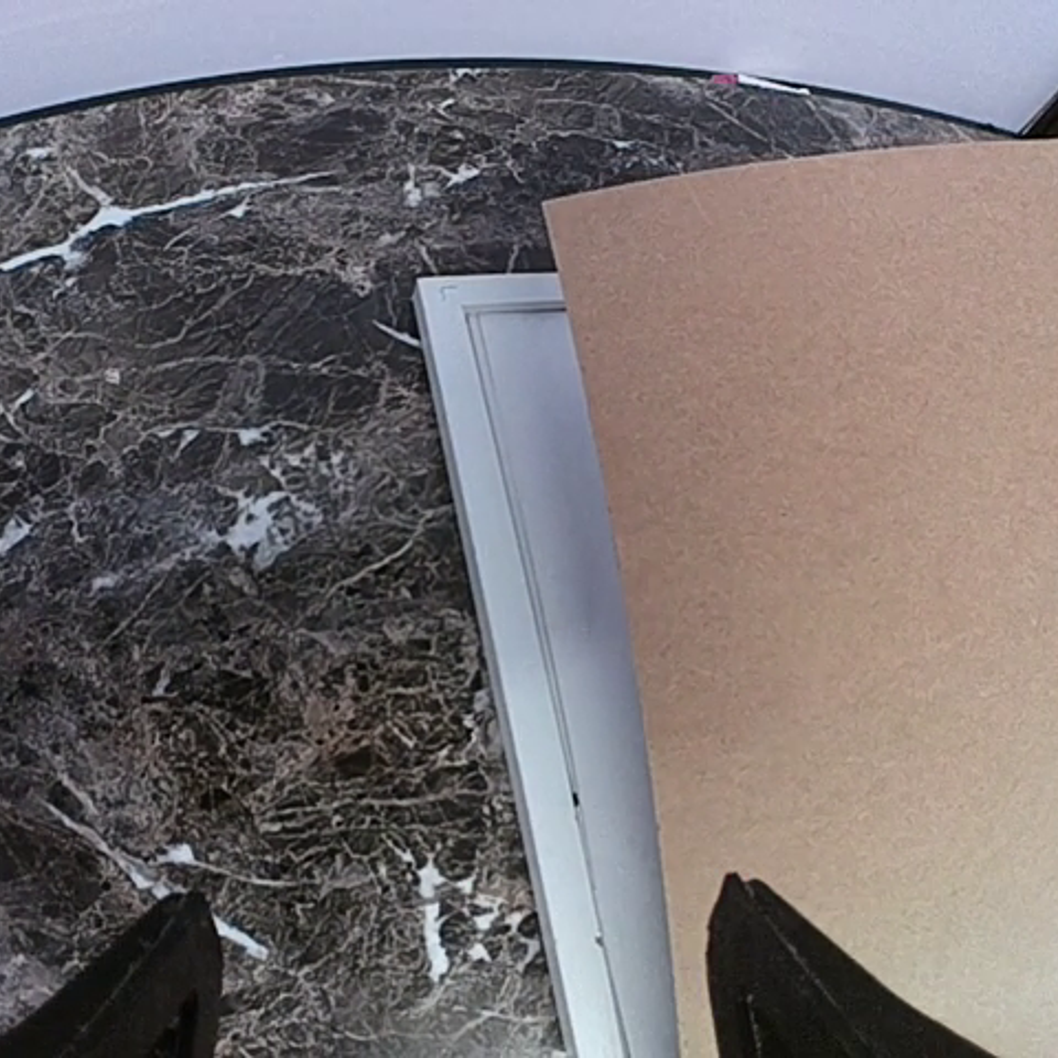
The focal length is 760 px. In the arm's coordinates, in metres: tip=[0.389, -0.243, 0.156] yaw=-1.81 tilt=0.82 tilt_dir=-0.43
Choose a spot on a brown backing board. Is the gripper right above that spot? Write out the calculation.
Brown backing board: pixel (880, 373)
Going straight down, the gripper lands at: (379, 870)
Gap right in the image ≈ 0.132 m
Gap up in the image ≈ 0.127 m
Image right, in the arm's axes = (cos(yaw), sin(yaw)) = (cos(-1.81), sin(-1.81)) = (-0.237, -0.972)
Image up, in the arm's axes = (-sin(yaw), cos(yaw)) = (0.972, -0.237)
Move = gap right * image right + gap up * image up = 0.132 * (-0.237, -0.972) + 0.127 * (0.972, -0.237) = (0.092, -0.158) m
Goal = tip + move = (0.389, -0.243) + (0.092, -0.158) = (0.481, -0.401) m
Distance to move = sqrt(0.092^2 + (-0.158)^2) = 0.183 m
Lined up (within 0.02 m)? 0.183 >= 0.02, so no
